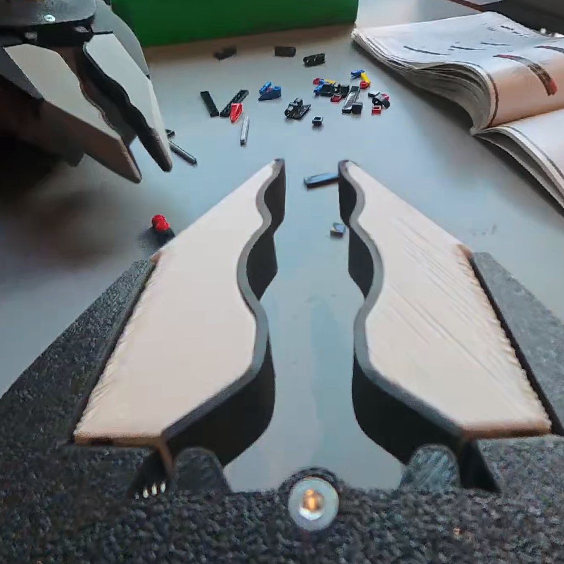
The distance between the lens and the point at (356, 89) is 0.391 metres.
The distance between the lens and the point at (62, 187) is 0.325 metres.
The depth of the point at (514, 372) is 0.072 metres.
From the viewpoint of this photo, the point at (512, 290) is 0.085 metres away.
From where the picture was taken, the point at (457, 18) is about 0.506 metres away.
